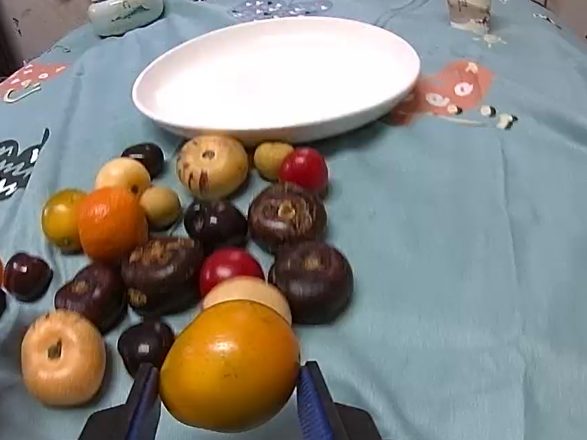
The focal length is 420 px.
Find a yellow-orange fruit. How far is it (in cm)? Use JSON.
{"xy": [230, 365], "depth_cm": 10.5}
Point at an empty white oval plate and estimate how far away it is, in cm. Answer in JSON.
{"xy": [278, 85], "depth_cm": 35.9}
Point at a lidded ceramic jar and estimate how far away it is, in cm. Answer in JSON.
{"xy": [126, 7], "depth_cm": 60.0}
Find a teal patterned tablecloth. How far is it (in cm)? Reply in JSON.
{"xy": [511, 246], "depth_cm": 19.4}
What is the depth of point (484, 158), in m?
0.241
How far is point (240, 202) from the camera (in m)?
0.265
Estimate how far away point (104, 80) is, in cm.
47.3
